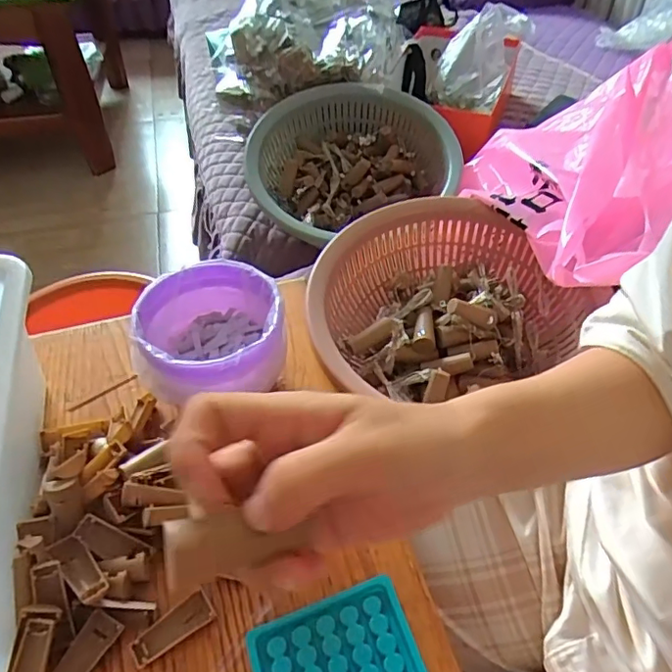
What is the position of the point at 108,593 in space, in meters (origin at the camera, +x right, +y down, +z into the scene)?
(-0.139, 0.157, 0.355)

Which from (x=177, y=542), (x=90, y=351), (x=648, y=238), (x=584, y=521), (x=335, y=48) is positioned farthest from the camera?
(x=335, y=48)

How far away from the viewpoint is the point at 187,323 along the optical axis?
1.560 feet

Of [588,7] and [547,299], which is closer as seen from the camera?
[547,299]

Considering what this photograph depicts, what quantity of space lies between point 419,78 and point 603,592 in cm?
82.1

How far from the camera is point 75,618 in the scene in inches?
13.80

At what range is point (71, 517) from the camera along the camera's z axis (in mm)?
379

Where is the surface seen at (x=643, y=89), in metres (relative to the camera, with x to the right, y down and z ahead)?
(0.346, -0.278, 0.590)

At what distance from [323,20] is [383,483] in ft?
2.648

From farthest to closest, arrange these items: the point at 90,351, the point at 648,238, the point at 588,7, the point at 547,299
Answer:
the point at 588,7 > the point at 547,299 > the point at 90,351 > the point at 648,238

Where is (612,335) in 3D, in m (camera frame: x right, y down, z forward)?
(0.169, -0.001, 0.327)

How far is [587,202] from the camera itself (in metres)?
0.498

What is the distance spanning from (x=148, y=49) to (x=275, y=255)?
63.82 inches

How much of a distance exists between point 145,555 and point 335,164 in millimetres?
577

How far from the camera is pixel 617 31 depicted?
112.7 centimetres

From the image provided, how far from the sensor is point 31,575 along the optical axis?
0.345 metres

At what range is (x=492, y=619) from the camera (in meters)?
0.407

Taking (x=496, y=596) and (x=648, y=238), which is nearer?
(x=496, y=596)

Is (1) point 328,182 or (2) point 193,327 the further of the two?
(1) point 328,182

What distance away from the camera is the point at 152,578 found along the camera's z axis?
1.220 ft

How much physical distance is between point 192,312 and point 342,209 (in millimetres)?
338

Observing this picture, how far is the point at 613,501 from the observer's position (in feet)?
1.196

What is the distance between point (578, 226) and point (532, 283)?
107 mm
